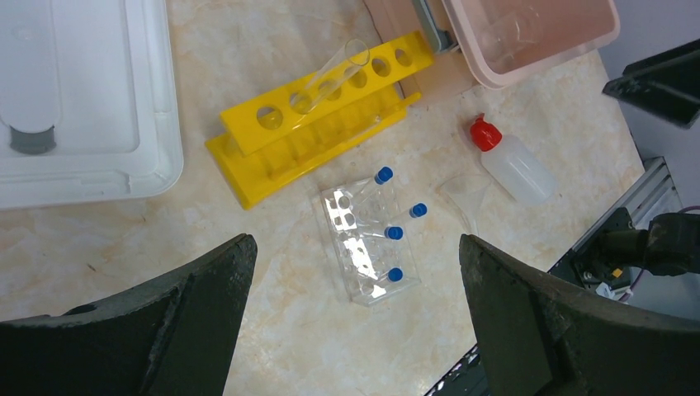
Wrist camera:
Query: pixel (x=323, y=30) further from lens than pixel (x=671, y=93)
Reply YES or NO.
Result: YES
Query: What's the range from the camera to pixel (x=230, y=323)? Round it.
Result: 12 centimetres
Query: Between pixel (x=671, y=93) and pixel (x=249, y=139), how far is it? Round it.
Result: 38 centimetres
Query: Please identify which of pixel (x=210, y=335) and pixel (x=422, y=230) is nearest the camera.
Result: pixel (x=210, y=335)
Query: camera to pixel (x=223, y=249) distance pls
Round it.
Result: 12 centimetres
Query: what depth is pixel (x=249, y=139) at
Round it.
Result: 28 centimetres
